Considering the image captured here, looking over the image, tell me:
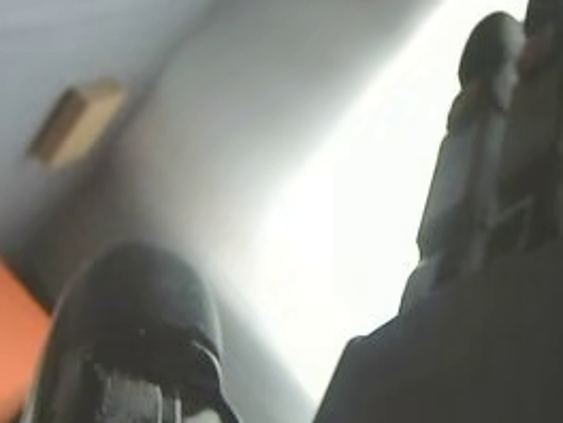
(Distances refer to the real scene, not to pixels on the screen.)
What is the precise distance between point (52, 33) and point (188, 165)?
0.161 meters

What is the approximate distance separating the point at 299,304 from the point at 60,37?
0.776ft

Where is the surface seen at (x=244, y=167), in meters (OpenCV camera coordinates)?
(-0.024, -0.030, 0.496)

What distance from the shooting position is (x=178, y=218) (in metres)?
0.538

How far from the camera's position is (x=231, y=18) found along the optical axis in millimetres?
455

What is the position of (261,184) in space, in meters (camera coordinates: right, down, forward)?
(-0.013, -0.018, 0.494)

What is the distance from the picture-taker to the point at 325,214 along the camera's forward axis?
481 millimetres

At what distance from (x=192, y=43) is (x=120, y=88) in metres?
0.055

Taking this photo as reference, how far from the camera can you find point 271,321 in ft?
1.748

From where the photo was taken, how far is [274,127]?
1.551 ft

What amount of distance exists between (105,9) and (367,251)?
0.214 m

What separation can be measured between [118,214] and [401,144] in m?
0.228

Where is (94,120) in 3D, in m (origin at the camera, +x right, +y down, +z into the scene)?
(-0.106, -0.055, 0.458)

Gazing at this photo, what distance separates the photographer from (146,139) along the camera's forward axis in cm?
52.5

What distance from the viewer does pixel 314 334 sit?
522 millimetres

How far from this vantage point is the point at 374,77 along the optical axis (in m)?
0.426

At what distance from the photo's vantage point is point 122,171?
547mm
